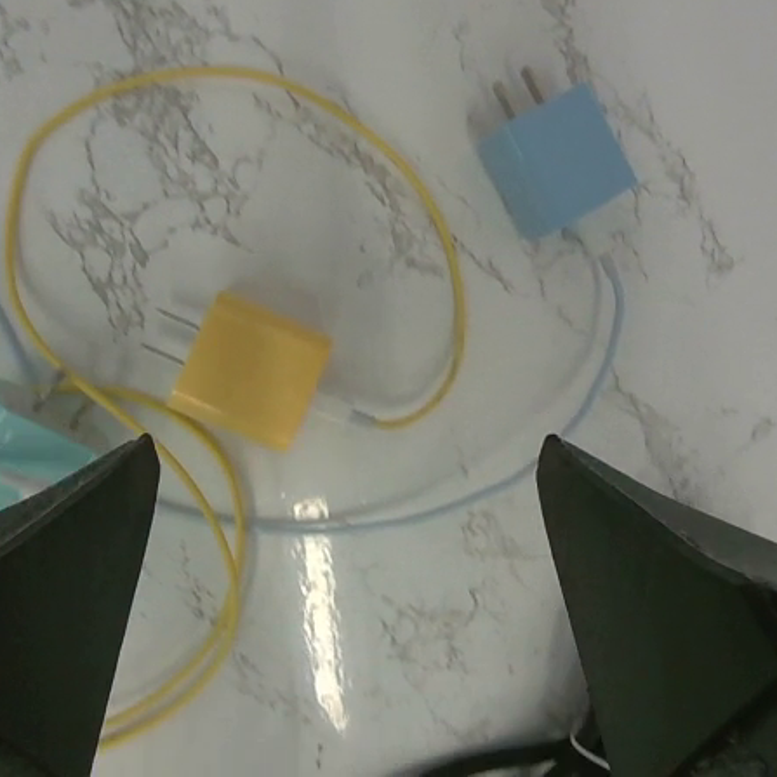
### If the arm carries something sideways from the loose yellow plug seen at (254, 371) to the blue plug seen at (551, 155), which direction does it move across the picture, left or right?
Right.

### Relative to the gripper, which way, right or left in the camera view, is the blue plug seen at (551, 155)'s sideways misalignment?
Right.

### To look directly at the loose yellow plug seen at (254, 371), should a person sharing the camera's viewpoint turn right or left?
Left.

